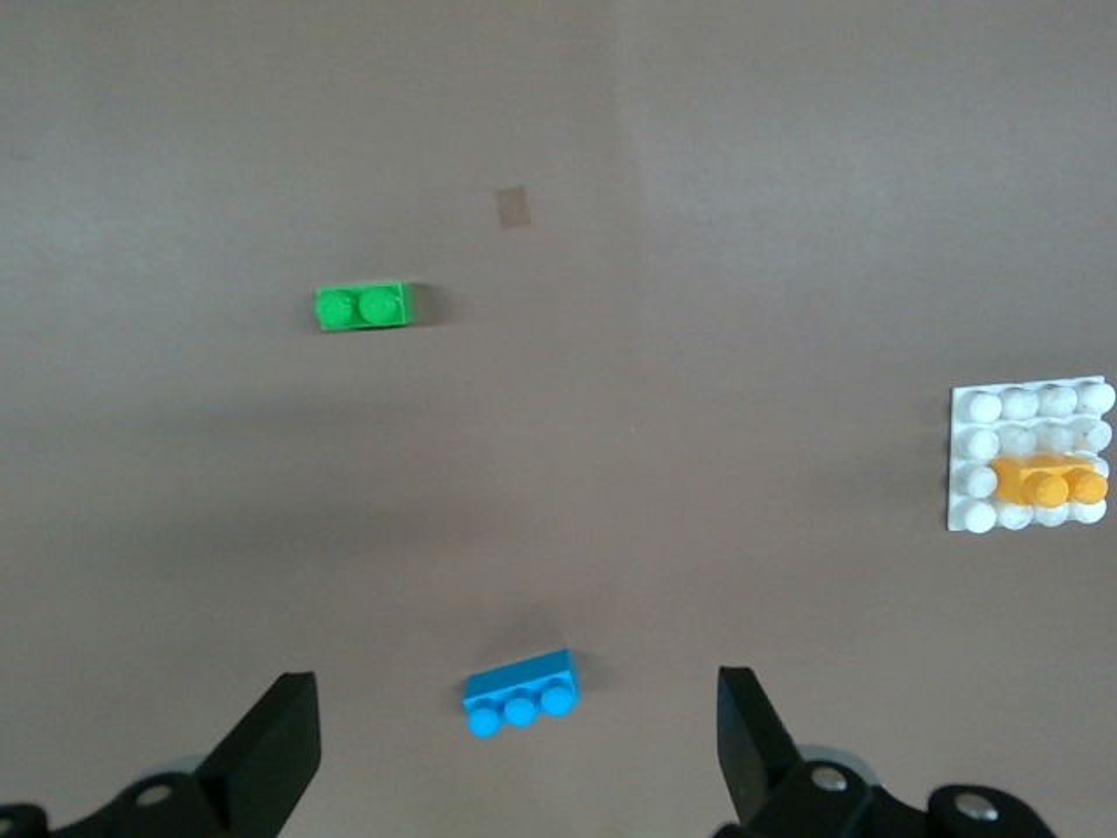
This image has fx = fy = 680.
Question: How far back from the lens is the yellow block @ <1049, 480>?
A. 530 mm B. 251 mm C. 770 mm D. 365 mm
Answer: A.

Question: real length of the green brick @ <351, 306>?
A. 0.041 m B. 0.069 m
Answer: B.

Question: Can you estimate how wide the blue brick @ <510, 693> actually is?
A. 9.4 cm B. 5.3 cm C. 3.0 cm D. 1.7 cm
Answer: B.

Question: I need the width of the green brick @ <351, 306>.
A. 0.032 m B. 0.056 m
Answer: A.

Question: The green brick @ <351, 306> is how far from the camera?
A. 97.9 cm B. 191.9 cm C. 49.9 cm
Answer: C.

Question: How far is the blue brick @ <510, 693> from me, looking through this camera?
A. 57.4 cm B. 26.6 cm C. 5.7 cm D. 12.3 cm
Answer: A.

